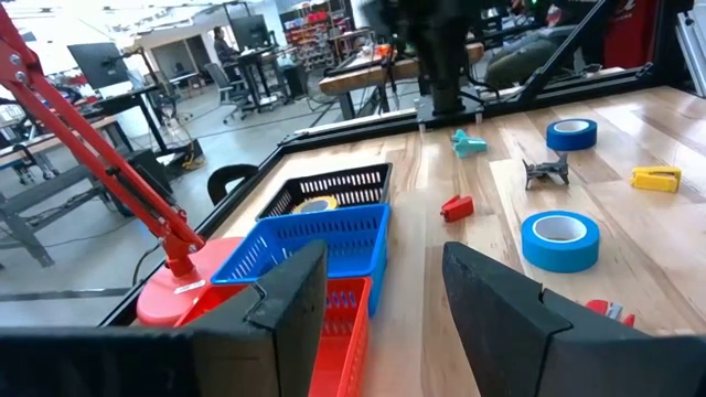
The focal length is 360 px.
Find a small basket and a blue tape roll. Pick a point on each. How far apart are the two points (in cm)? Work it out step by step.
Small basket: at (356, 185), depth ≈ 48.9 cm
Blue tape roll: at (559, 233), depth ≈ 32.9 cm
Gap in the image plane ≈ 19.4 cm
Depth gap = 48.9 − 32.9 = 16.0 cm
Distance = √(gap in the image plane² + depth gap²) = √(19.4² + 16.0²) = 25.1 cm
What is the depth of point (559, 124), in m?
0.528
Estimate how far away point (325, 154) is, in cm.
76.2
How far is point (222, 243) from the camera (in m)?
0.472
